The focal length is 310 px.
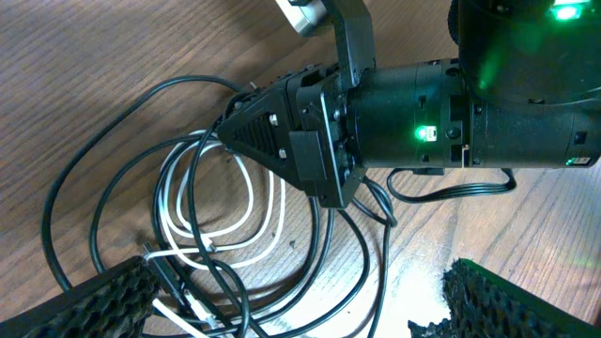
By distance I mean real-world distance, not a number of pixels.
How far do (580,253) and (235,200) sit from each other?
0.350 m

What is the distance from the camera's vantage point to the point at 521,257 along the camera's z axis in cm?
29.2

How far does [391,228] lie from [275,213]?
0.103 meters

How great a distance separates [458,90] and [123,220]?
230 mm

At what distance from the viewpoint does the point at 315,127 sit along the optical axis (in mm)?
139

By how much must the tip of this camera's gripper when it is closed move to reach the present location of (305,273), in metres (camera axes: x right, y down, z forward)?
(0.003, 0.050, 0.148)

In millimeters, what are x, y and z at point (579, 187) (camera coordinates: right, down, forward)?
(299, 19, 326)

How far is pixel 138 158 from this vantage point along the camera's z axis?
0.758 feet

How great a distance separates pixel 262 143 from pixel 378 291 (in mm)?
166

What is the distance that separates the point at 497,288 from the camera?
0.243 feet

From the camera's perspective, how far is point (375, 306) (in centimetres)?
25.2

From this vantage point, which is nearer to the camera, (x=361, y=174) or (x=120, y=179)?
(x=361, y=174)

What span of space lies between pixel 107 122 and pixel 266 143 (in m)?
0.143

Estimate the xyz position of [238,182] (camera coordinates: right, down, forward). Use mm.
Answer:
(-52, 11, 246)

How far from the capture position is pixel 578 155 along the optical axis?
0.115 meters

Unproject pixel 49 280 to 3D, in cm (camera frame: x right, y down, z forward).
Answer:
(-17.3, 7.5, 20.5)

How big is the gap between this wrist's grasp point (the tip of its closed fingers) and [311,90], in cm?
7.8

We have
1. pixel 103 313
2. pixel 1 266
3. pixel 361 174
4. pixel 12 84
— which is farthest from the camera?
pixel 12 84

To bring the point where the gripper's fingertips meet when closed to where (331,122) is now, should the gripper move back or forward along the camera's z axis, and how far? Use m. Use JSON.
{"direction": "forward", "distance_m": 0.043}

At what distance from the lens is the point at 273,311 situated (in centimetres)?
23.3

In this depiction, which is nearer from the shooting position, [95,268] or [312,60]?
[95,268]

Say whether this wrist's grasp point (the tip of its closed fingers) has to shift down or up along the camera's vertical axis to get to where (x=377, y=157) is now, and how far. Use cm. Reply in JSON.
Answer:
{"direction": "up", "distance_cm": 4.0}

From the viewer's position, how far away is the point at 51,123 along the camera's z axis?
8.81 inches

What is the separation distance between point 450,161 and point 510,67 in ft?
0.173

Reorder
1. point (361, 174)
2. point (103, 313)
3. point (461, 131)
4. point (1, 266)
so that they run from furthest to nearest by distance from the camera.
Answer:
point (1, 266) > point (361, 174) > point (461, 131) > point (103, 313)

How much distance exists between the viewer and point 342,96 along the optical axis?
0.490 feet

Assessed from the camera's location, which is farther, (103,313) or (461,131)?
(461,131)
